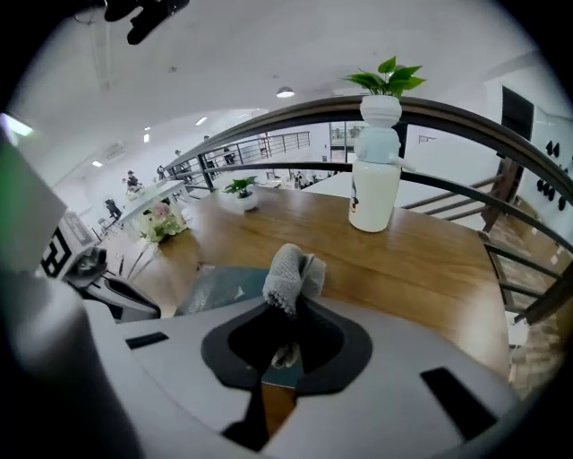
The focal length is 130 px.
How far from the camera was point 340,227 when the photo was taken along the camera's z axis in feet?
0.88

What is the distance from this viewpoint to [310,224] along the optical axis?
0.959 feet

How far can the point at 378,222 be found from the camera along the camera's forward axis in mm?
222

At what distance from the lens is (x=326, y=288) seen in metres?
0.17

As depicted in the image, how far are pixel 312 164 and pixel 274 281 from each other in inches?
20.40

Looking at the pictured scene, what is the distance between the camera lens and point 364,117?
0.15 meters

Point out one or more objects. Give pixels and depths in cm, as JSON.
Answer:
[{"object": "notebook", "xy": [218, 288], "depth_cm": 18.0}, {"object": "cloth", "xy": [292, 272], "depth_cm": 10.3}]

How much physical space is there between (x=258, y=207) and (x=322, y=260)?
26.0cm

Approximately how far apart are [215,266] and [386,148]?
0.33m

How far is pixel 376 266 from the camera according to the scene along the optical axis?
18.3cm

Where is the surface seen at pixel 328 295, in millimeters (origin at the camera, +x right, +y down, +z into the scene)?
(51, 90, 165)

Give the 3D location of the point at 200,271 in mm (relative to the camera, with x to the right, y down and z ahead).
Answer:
(-160, 79, 212)

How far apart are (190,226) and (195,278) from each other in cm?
25.8

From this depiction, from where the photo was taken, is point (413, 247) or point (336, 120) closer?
point (413, 247)

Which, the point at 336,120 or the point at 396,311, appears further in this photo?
the point at 336,120

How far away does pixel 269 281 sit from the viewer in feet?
0.31

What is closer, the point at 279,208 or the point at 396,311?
the point at 396,311

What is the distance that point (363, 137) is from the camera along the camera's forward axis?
0.547ft
